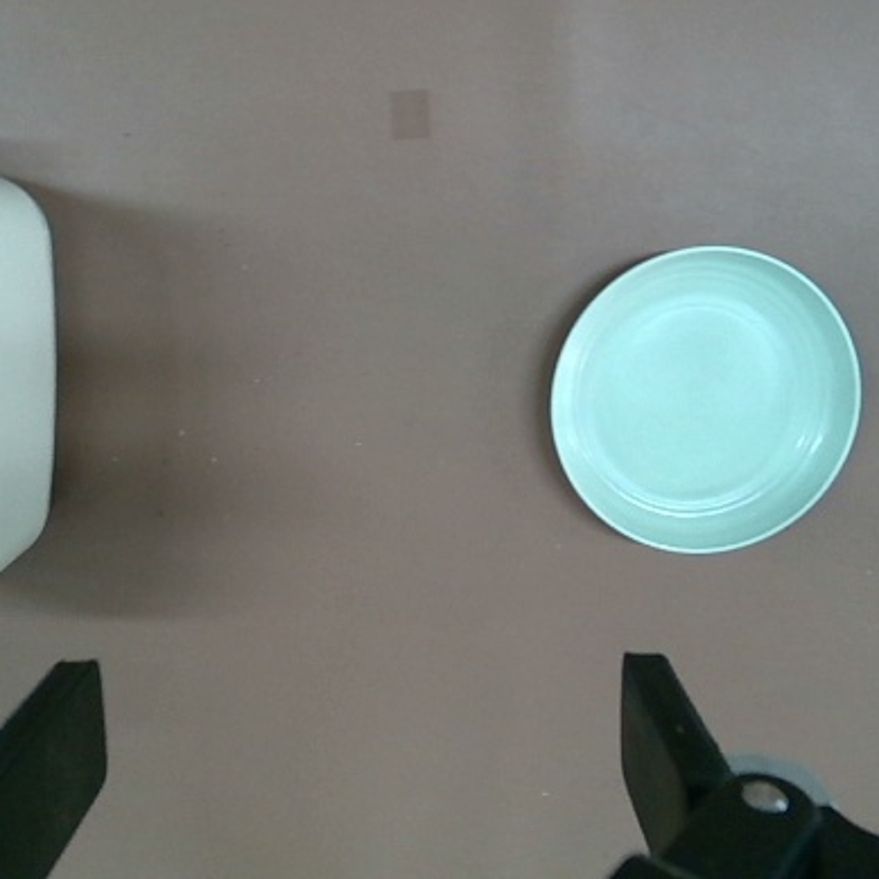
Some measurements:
From this photo, how wide is the pale green plate? Tell me briefly. Around 199 millimeters across.
What is the distance between the camera and the pale green plate? Answer in a sentence. That's 569 millimeters.
